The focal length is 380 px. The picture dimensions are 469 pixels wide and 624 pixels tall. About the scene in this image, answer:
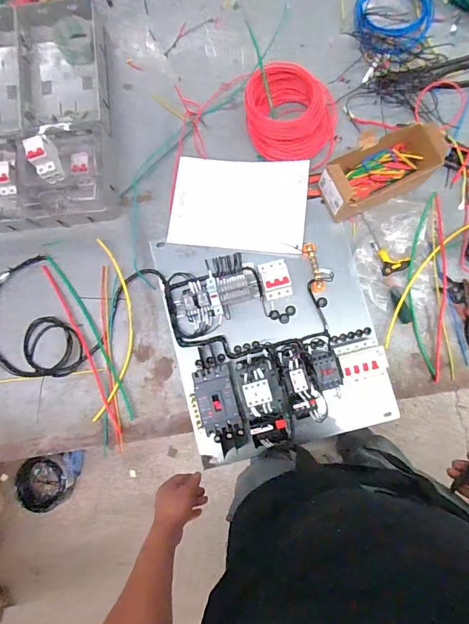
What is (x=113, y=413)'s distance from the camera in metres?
0.818

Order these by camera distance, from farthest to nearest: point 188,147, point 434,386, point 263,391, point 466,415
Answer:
point 466,415
point 188,147
point 434,386
point 263,391

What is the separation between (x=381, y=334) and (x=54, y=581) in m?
1.421

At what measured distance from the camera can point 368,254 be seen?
809mm

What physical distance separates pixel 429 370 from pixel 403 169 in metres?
0.440

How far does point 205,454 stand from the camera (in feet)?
2.579

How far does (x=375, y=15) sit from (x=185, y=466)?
142.4cm

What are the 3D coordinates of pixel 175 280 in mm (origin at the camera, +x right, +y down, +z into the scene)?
(-124, -65, 822)

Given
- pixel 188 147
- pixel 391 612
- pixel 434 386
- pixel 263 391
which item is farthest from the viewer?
pixel 188 147

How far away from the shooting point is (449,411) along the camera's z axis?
132.6 centimetres

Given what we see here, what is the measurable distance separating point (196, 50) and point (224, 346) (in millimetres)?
706

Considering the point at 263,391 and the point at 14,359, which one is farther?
the point at 14,359

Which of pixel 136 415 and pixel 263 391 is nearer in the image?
pixel 263 391

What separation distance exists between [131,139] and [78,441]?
2.267 ft

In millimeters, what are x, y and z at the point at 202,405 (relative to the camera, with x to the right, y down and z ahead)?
(-61, 181, 739)

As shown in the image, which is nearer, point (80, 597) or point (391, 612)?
point (391, 612)

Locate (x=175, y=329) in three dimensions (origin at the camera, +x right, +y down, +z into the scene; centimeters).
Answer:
(-12.3, 3.8, 81.5)

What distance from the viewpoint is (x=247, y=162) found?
876mm

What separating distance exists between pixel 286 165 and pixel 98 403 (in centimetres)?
66.0

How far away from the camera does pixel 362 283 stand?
32.03 inches

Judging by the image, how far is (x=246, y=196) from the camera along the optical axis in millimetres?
868

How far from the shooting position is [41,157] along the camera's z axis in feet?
2.453

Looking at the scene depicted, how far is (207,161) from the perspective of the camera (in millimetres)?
869
